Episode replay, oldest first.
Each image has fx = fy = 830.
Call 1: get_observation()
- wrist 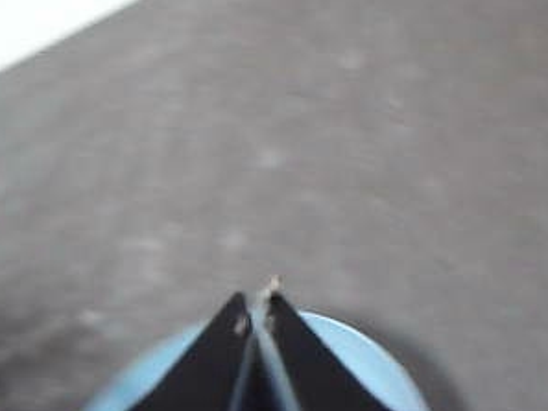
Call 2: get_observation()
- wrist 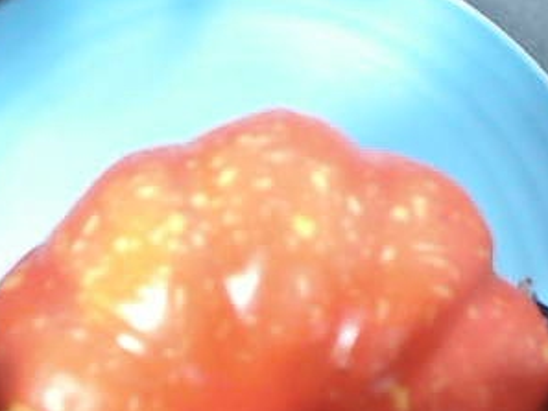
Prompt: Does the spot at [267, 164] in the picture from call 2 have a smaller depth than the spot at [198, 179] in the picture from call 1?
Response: yes

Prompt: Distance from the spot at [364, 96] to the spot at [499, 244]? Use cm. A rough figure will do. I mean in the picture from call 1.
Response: roughly 16 cm

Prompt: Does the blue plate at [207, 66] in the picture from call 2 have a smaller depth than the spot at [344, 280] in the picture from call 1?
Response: yes

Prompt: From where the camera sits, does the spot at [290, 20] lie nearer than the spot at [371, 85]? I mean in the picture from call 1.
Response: no

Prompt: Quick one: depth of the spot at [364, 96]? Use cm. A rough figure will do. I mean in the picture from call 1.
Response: roughly 50 cm

